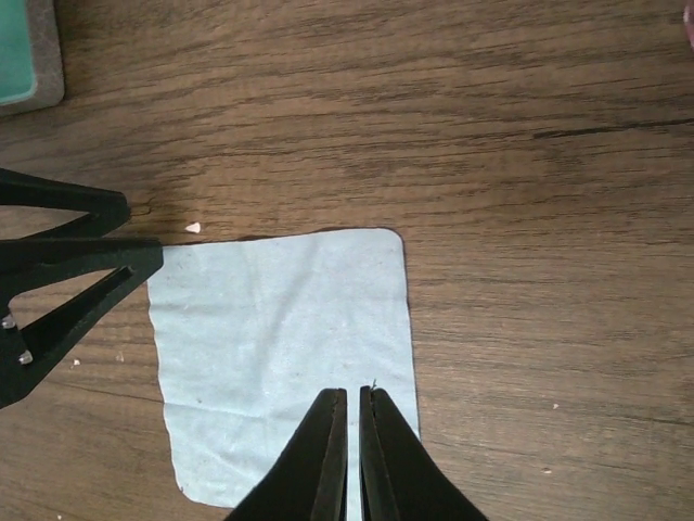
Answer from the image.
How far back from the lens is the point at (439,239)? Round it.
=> About 7 inches
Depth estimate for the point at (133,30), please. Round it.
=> About 8 inches
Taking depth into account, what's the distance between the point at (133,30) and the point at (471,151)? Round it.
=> About 7 inches
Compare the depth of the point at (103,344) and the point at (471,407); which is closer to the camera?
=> The point at (471,407)
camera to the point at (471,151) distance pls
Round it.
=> About 6 inches
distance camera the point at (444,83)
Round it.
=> About 6 inches
